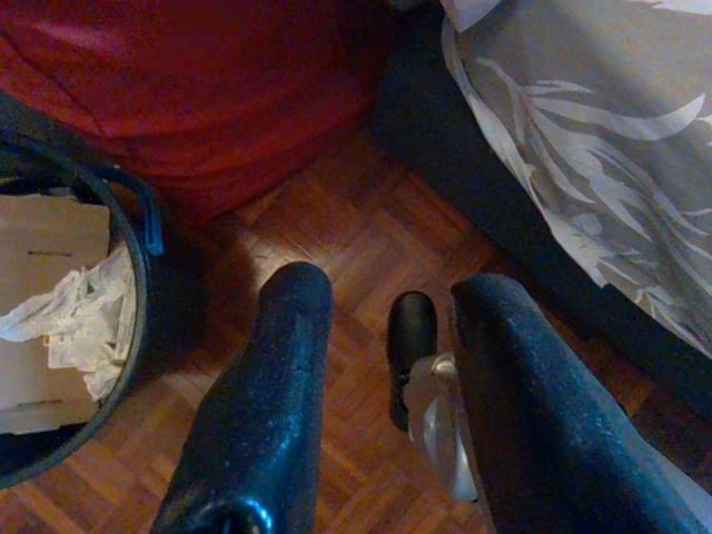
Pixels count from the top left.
- Looking at this photo, what's the depth of the spot at pixel (432, 111)?
A. 48.6 cm
B. 11.0 cm
C. 23.1 cm
D. 5.2 cm
- A
- Looking at this photo, what's the depth of the wooden floor @ (367, 235)?
A. 67.7 cm
B. 144.9 cm
- A
- Looking at this photo, what's the depth of the spot at pixel (157, 102)?
A. 38.3 cm
B. 26.2 cm
- A
- Looking at this photo, what's the depth of the spot at pixel (635, 200)?
A. 36.7 cm
B. 65.0 cm
- A
- Looking at this photo, what's the depth of the spot at pixel (334, 434)?
A. 24.2 cm
B. 66.5 cm
C. 110.2 cm
D. 40.1 cm
- B
